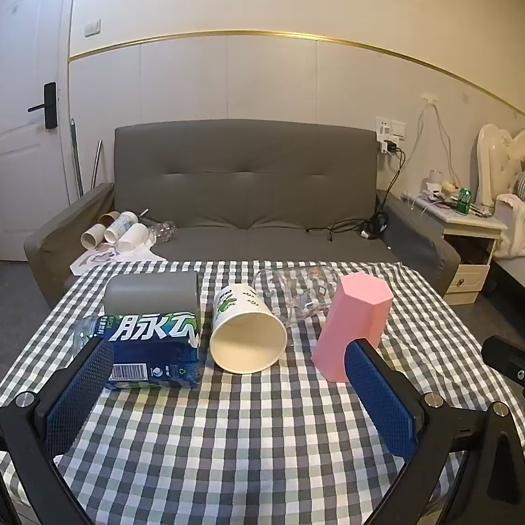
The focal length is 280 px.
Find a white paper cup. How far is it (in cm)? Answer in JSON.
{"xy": [246, 333], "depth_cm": 27.7}
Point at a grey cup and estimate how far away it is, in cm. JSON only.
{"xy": [151, 291], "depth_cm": 28.2}
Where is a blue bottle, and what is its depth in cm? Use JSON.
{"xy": [146, 347], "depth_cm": 21.6}
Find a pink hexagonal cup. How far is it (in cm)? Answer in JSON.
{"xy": [354, 321], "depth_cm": 22.2}
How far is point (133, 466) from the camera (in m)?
0.169
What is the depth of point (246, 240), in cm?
104.5
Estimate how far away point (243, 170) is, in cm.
112.5
